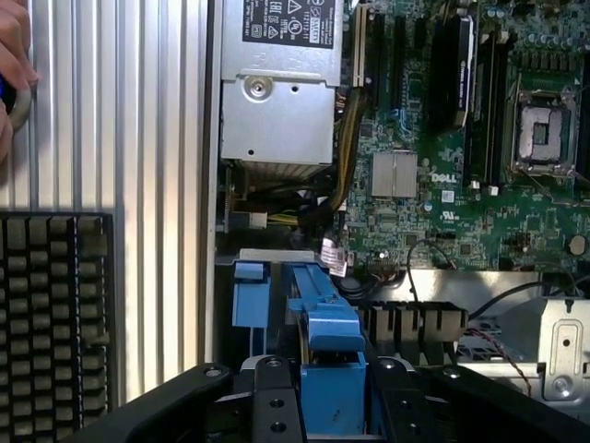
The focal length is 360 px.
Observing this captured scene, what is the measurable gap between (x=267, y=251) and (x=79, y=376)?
0.251 m

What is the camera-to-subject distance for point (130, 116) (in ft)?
1.177

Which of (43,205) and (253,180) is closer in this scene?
(253,180)

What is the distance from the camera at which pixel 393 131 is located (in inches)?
14.09

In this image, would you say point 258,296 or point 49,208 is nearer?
point 258,296

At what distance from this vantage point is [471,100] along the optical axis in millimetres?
291

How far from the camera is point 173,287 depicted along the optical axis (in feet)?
1.221

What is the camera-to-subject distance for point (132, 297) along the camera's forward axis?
369mm

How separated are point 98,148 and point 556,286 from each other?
506 millimetres

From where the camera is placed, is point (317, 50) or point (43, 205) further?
point (43, 205)

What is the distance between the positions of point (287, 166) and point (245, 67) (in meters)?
0.059

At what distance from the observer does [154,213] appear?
0.366m

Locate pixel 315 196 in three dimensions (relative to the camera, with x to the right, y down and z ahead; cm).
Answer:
(1.9, -2.6, 32.0)

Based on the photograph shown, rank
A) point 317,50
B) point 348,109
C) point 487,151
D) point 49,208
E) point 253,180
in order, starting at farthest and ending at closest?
point 49,208 → point 487,151 → point 253,180 → point 348,109 → point 317,50

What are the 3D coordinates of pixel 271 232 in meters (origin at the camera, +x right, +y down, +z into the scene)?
(-0.018, 0.005, 0.288)

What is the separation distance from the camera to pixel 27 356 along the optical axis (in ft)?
1.087

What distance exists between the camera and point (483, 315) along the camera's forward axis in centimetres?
38.3

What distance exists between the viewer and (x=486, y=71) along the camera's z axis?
0.347 meters

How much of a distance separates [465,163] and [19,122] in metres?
0.434

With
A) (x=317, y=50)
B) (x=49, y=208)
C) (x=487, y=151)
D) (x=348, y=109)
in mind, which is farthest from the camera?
(x=49, y=208)

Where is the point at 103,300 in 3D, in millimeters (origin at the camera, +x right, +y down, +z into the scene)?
(-180, 70, 339)

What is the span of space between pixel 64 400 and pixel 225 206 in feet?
0.879

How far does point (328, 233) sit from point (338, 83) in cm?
13.3
